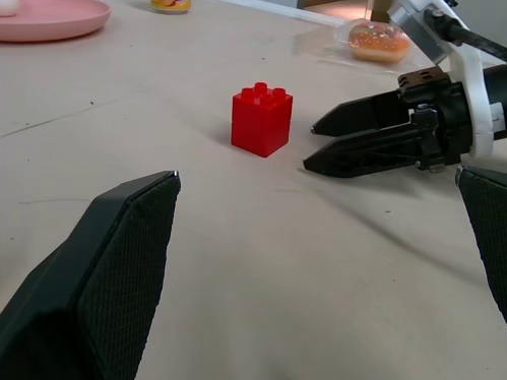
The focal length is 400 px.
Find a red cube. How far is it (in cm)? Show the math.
Location: (260, 119)
Edges: (260, 155), (263, 82)
Size in pixels = sqrt((263 - 260)^2 + (155 - 82)^2) = 73 px
True size ≈ 5.1 cm
Depth = focal length * true size / size in pixels = 400 * 5.1 / 73 = 27.9 cm
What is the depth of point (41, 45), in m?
0.441
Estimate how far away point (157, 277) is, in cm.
8.5
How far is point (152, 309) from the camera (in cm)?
8.2
